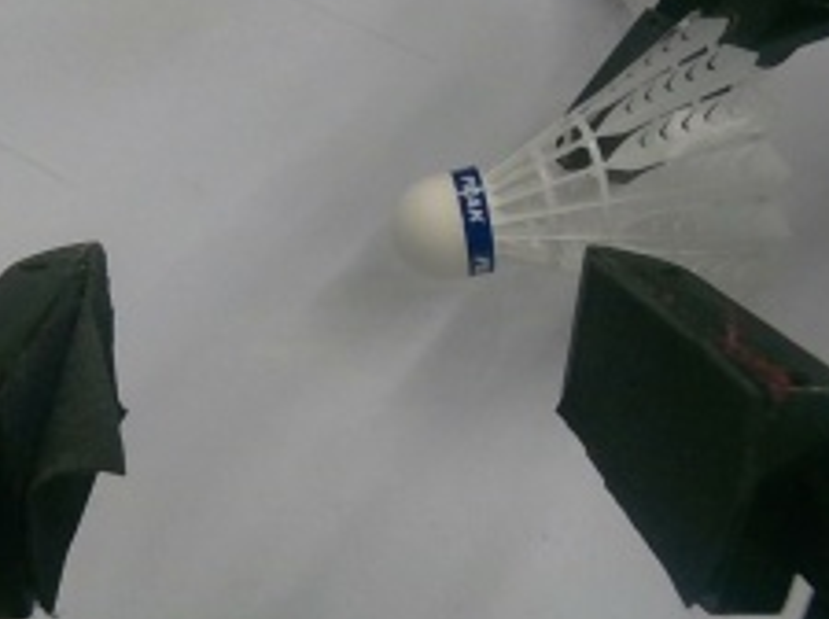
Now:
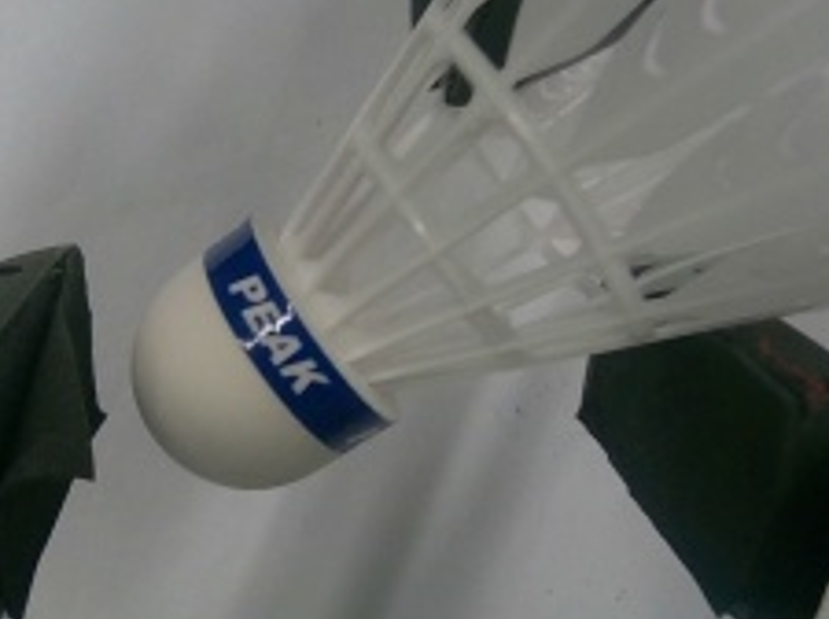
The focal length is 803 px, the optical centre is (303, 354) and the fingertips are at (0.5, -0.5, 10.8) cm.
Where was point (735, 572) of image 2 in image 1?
[663, 532]
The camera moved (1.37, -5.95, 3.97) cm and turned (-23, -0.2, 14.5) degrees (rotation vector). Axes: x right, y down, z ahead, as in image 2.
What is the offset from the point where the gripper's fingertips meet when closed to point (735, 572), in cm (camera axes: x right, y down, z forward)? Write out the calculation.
Match in image 1: (663, 532)
Lens distortion: small
Without the rotation = (663, 532) rotated by (23, 0.2, -14.5) degrees = (664, 110)
Shift in y = 110 - 572 = -462 px
Pixels from centre = 110 - 354 = -244 px
Depth = (focal length · move down - pixels from centre · move ahead) / shift = (803 · (-5.95) - (-244) · 3.97) / (-462) = (-4777.85 - (-968.68)) / (-462) = -3809.17 / (-462) = 8.2 cm
Right of the camera = (x - centre x) · depth / focal length = (735 - 303) · 8.2 / 803 = 4.4 cm
Down from the camera = (y - centre y) · depth / focal length = (572 - 354) · 8.2 / 803 = 2.2 cm
Offset = (right, down, depth) - fingertips = (4.4, 2.2, 8.2) - (0.5, -0.5, 10.8) = (3.9, 2.7, -2.6) cm
Would closing now pinch that exact spot? no
